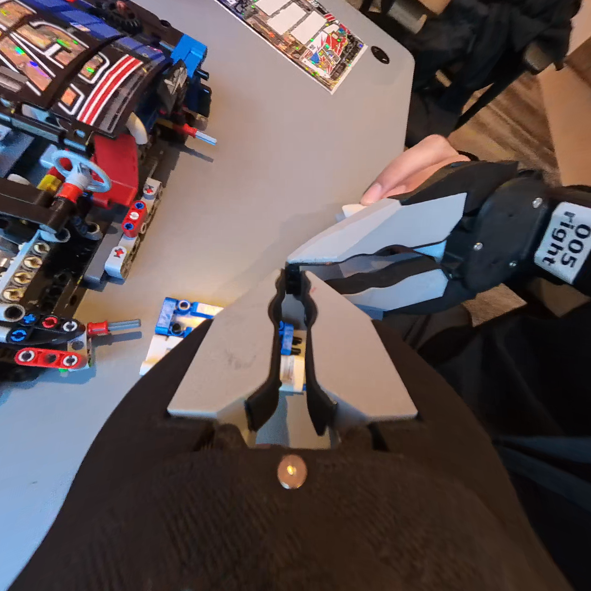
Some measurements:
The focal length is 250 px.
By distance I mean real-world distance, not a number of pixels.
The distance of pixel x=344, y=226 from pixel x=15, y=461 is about 19.7 cm.
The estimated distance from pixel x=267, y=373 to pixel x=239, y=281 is 12.5 cm.
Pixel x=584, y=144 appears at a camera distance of 293.3 cm.
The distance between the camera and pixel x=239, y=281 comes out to 18.9 cm.
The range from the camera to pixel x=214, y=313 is 16.7 cm.
